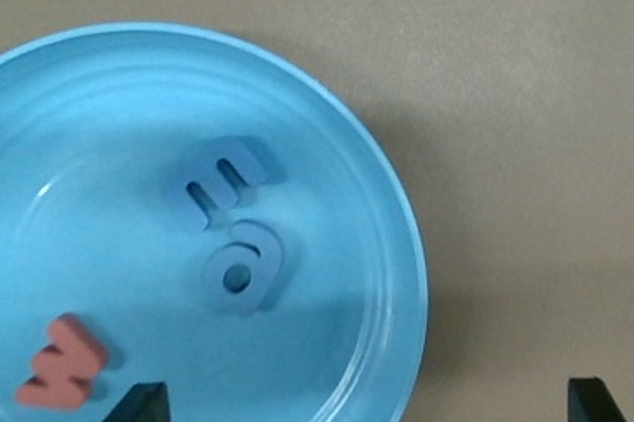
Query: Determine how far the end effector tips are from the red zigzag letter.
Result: 0.147m
